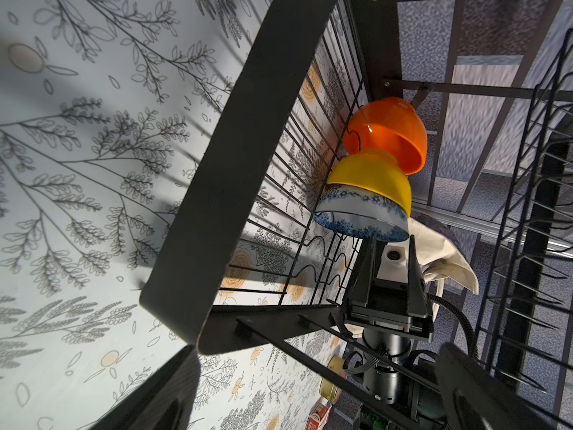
<question>Is the yellow bowl located at (368, 169) placed to the right of the hand?</question>
<answer>Yes</answer>
<question>Quick one: down or up in the image to get the gripper clear of the orange bowl located at (385, 125)?</question>
<answer>Down</answer>
<question>In this gripper-camera shot, is the blue-and-white floral bowl located at (359, 213) positioned more than 13 cm from the fingertips, measured point to point?</question>
<answer>Yes</answer>
<question>Keeping the camera still, which direction would the orange bowl located at (385, 125) have to move to be centred left-to-right in the image? Answer left or right.</question>
<answer>Left</answer>
